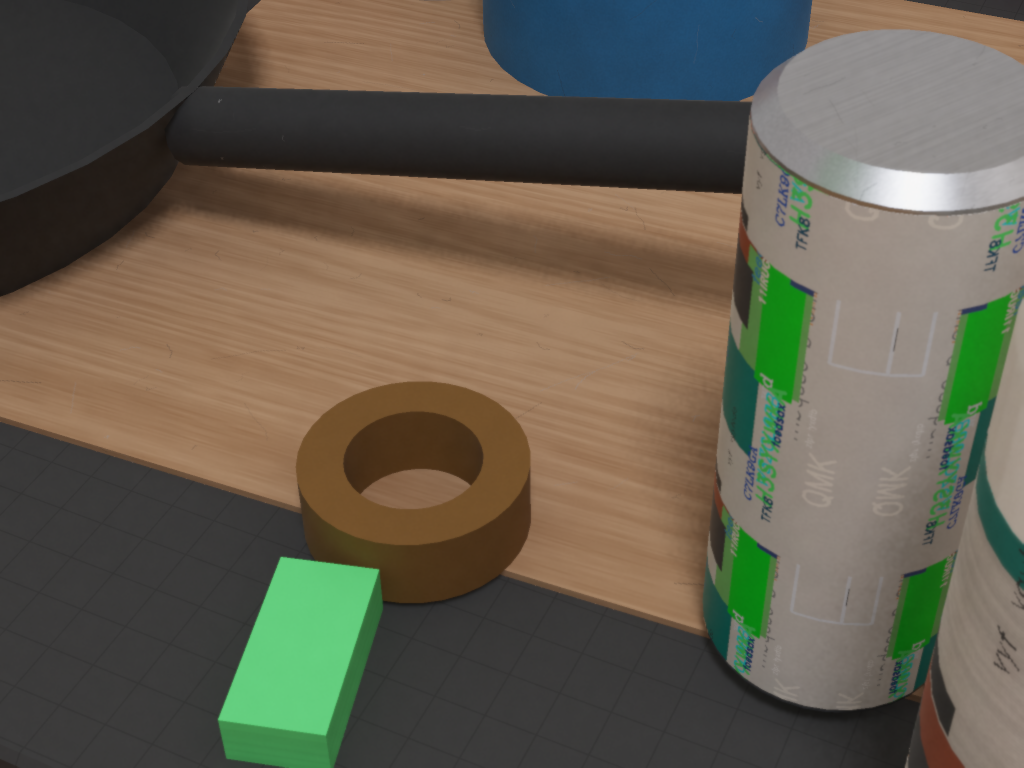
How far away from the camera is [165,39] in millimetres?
536

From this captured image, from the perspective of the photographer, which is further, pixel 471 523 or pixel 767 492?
pixel 471 523

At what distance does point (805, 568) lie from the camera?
30.9 centimetres

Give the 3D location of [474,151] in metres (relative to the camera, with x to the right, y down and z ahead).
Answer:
(-0.009, -0.058, 0.404)

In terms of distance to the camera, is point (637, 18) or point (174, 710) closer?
point (174, 710)

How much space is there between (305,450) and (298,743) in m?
0.074

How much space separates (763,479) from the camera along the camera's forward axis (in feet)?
0.994

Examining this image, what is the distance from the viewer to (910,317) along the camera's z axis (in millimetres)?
265

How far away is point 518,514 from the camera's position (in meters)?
0.365

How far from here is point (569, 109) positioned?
1.295 feet

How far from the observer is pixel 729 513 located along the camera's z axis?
1.049 ft

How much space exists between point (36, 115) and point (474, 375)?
0.607 feet

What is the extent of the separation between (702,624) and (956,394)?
3.95 inches

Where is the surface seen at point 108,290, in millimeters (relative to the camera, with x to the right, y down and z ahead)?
(-112, -26, 450)

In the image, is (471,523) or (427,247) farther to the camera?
(427,247)

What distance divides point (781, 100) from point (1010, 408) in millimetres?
73

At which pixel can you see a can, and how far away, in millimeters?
(862, 358), 272 millimeters

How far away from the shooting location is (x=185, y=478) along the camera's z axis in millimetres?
397
